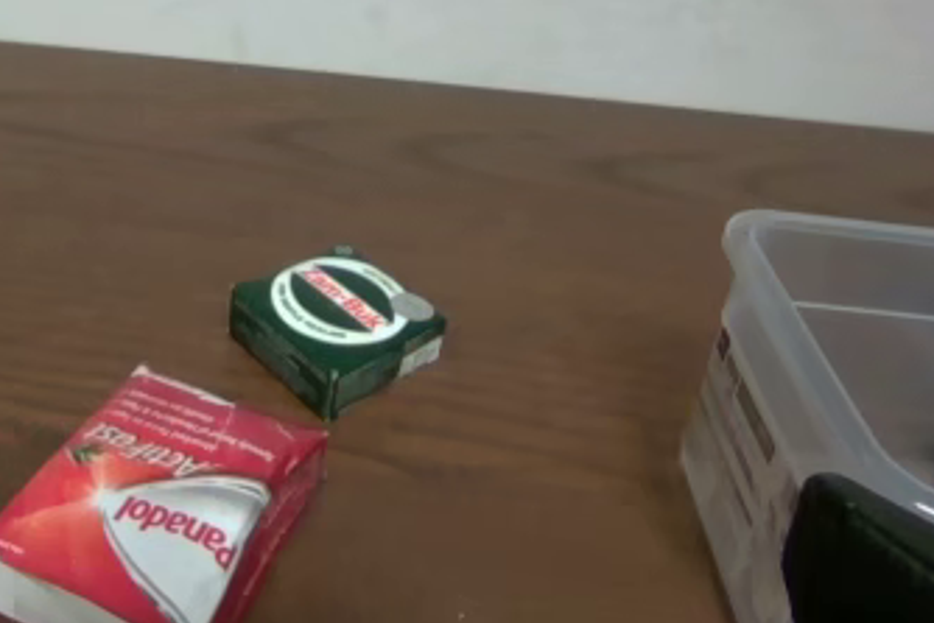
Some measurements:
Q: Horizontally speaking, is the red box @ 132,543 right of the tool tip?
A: no
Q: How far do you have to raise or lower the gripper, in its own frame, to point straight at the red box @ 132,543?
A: Go 4.6 inches down.
